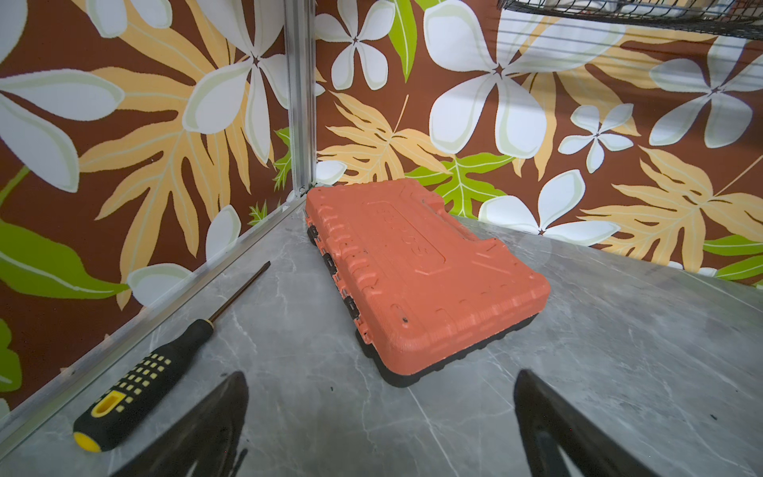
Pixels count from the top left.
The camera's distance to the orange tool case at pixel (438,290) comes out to 0.24 meters.
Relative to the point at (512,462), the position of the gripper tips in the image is higher.
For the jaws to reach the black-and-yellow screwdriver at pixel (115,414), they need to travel 0.17 meters left, 0.08 meters down and 0.04 meters forward.
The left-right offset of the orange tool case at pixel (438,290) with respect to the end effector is 0.05 meters right.
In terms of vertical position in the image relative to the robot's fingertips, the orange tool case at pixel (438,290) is further up.
